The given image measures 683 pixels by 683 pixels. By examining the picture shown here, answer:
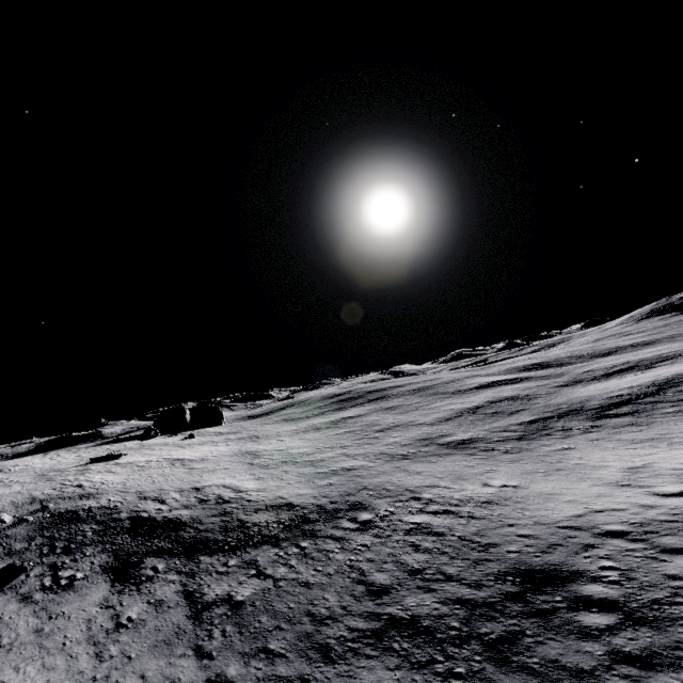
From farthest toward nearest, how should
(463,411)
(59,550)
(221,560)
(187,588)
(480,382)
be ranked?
(480,382)
(463,411)
(59,550)
(221,560)
(187,588)

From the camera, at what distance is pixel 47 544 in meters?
23.0

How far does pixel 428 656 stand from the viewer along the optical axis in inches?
437

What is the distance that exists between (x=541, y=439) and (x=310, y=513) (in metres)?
21.2

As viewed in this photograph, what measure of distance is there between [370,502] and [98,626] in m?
15.7

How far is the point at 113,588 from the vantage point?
18.5 metres

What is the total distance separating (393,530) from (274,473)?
60.3 feet

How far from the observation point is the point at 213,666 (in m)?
12.7

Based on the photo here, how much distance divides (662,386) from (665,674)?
35.8 meters

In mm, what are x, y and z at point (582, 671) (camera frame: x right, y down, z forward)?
(6573, 9022, 9328)

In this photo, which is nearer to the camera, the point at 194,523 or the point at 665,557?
the point at 665,557

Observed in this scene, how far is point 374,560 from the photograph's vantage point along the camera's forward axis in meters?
16.9

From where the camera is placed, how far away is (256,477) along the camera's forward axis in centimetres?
3409

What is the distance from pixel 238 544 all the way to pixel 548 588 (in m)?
16.9

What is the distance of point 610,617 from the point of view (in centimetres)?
1072

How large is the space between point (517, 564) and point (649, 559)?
4542 millimetres

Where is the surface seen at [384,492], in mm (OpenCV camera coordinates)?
(3178, 11103, 25109)

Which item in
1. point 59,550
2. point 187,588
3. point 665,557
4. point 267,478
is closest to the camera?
point 665,557

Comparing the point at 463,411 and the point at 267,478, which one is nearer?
the point at 267,478

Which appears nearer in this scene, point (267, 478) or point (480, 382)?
point (267, 478)

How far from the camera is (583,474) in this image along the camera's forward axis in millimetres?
21156

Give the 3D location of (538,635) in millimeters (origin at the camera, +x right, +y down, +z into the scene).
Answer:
(6212, 9275, 10773)

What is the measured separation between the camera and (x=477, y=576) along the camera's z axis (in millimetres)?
14133
